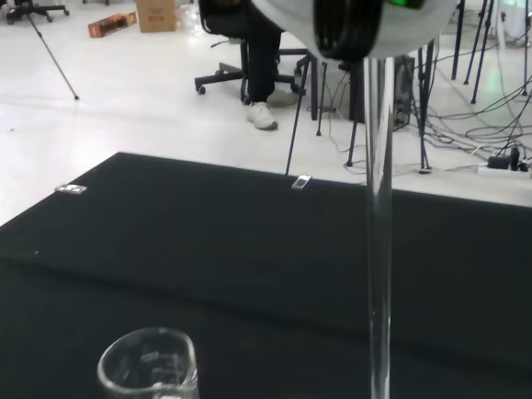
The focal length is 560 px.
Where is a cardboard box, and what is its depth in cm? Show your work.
Position in the image: (157, 14)
Opposite edges: (138, 16), (176, 16)
Span in pixels = 176 - 138 = 38 px
Actual span ≈ 33.4 cm
Distance = focal length · actual span / span in pixels = 560 · 33.4 / 38 = 492.2 cm
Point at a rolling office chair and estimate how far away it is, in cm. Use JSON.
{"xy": [231, 77], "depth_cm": 374.2}
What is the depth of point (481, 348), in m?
0.555
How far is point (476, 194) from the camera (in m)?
2.465
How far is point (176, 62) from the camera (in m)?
4.321
